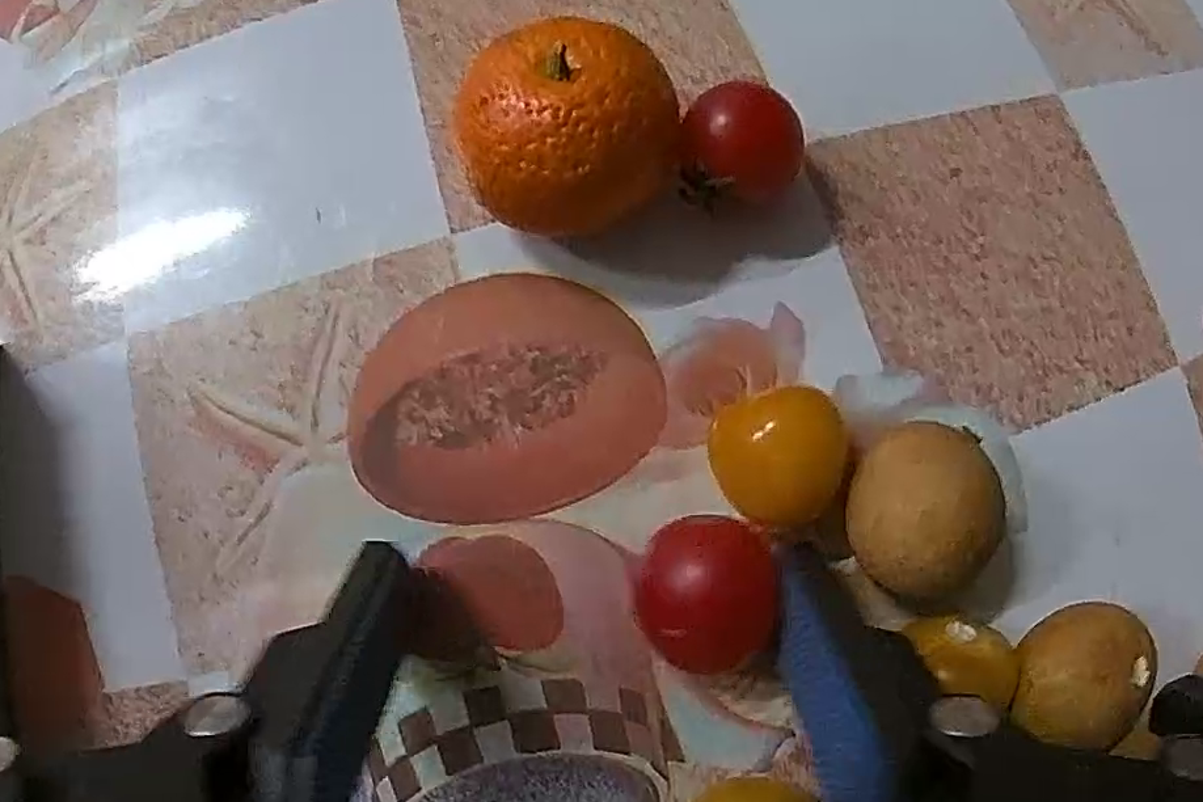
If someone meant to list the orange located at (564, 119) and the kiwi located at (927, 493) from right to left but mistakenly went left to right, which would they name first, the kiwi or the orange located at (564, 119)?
The orange
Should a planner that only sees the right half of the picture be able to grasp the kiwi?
Yes
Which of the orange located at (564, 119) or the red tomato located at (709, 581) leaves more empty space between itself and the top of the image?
The red tomato
